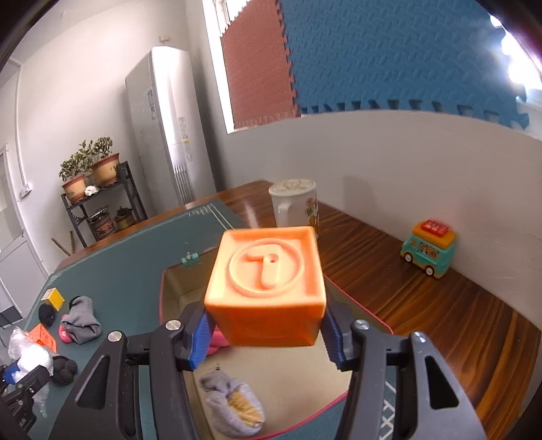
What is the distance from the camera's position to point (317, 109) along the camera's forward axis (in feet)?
1.45

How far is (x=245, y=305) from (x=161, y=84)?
1.42 meters

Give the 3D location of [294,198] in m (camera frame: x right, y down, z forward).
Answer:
(0.044, -0.051, 0.324)

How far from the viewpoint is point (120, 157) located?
4.527 feet

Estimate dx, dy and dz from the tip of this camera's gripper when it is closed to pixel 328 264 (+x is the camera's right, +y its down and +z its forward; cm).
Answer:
(9.6, 1.5, 18.4)

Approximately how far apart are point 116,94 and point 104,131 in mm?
344

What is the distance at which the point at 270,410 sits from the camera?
13.4cm

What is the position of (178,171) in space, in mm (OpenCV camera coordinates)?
(-554, -379, 1194)

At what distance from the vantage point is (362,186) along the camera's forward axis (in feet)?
1.22

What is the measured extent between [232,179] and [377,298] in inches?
46.57

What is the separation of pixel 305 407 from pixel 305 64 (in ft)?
2.10

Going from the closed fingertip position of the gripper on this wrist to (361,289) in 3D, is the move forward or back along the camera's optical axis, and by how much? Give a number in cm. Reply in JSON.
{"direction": "forward", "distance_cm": 12.1}

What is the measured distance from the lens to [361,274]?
0.28 meters

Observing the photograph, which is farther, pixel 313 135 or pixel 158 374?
pixel 313 135

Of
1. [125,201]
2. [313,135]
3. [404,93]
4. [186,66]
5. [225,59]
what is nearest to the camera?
[404,93]

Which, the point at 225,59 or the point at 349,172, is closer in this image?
the point at 349,172

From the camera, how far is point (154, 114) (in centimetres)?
102.1

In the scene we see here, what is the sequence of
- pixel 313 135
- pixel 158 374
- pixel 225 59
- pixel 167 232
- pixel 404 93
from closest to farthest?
pixel 158 374 < pixel 404 93 < pixel 313 135 < pixel 167 232 < pixel 225 59

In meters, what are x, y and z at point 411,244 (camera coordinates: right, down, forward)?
(0.216, 0.020, 0.255)

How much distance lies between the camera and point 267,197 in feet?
2.06

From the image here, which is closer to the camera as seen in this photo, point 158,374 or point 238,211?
point 158,374

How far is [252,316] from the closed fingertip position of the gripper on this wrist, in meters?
0.04

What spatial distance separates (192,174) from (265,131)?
0.78m

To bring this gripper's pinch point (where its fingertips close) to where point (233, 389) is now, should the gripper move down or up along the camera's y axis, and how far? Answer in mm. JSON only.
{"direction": "down", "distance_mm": 94}

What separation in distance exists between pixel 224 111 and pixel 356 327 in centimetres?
120.1

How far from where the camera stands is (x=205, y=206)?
0.66 meters

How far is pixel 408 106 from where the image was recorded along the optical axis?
9.28 inches
